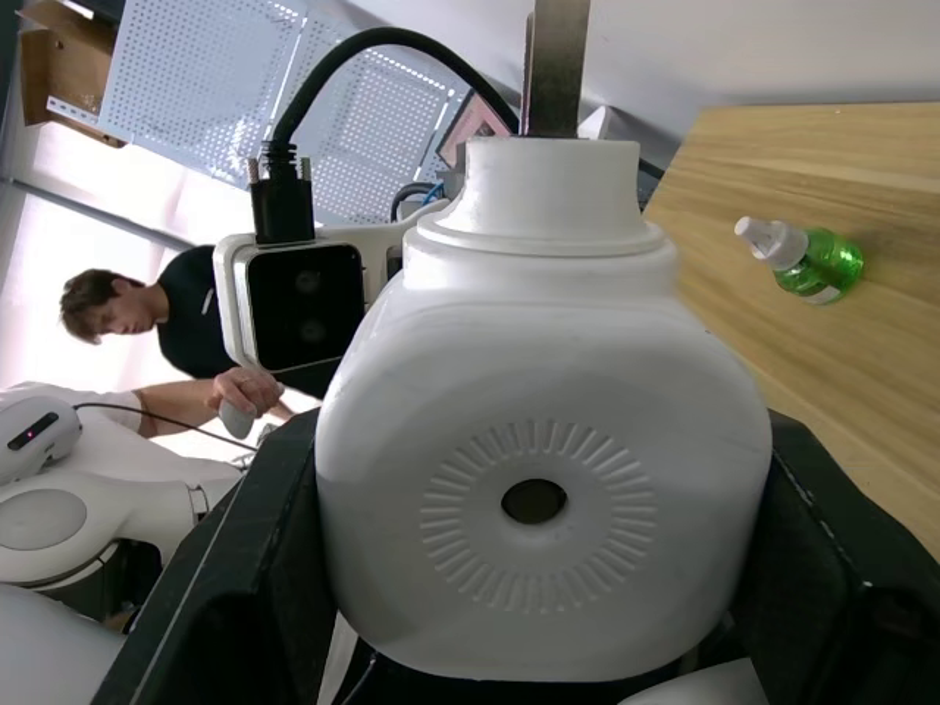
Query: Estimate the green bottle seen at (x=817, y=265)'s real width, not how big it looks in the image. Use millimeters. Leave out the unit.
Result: 41
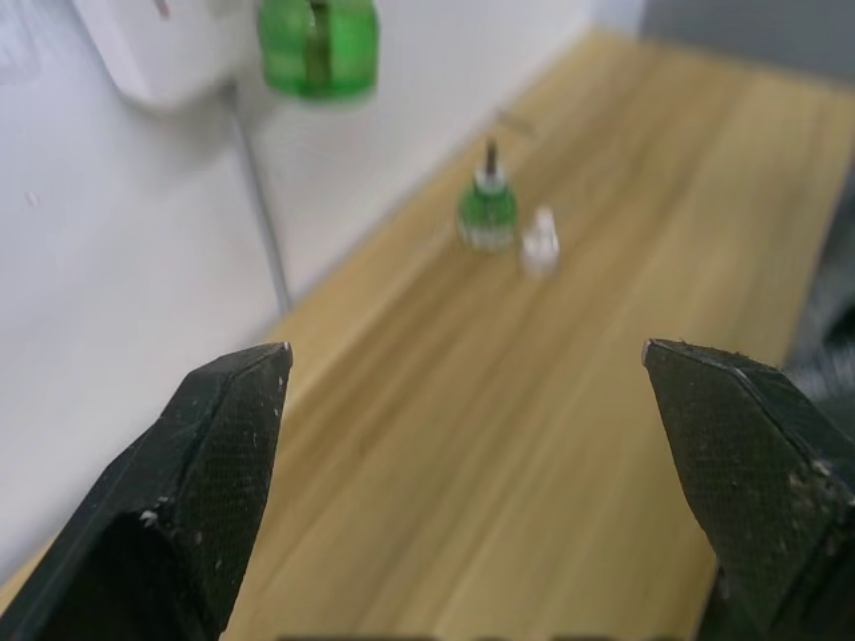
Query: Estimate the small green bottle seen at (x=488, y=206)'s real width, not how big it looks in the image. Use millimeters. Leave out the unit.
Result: 39
